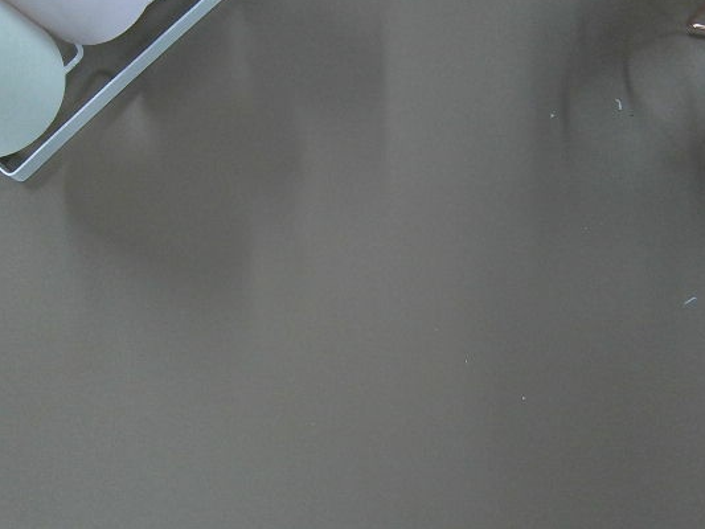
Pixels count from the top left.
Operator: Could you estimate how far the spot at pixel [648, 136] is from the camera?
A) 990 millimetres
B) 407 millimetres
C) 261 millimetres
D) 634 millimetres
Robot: B) 407 millimetres
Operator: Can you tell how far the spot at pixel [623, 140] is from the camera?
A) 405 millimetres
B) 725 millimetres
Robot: A) 405 millimetres
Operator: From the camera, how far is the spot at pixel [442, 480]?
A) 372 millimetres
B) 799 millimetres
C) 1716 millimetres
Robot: A) 372 millimetres
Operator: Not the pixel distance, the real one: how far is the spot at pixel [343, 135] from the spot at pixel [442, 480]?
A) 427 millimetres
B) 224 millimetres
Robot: B) 224 millimetres
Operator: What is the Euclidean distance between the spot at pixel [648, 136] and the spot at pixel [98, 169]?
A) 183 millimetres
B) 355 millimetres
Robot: B) 355 millimetres
